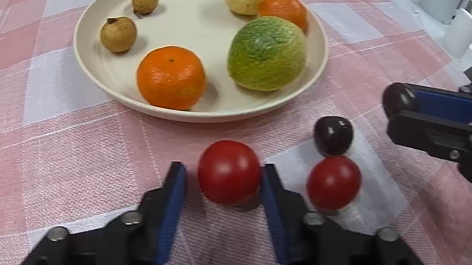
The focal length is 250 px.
### To lose sight of the smaller red tomato seen at <333, 182> as quickly as possible by panning, which way should the camera go, left or right?
Options: right | left
left

### Measured horizontally, which side edge of the photo is a shorter distance from the plate seen at <93, 60>: right or left?
Options: right | left
left

### Counting the smaller red tomato seen at <333, 182> and the larger red tomato seen at <229, 171>, how many lie further left in the image than the larger red tomato seen at <229, 171>: none or one?
Options: none | one
none

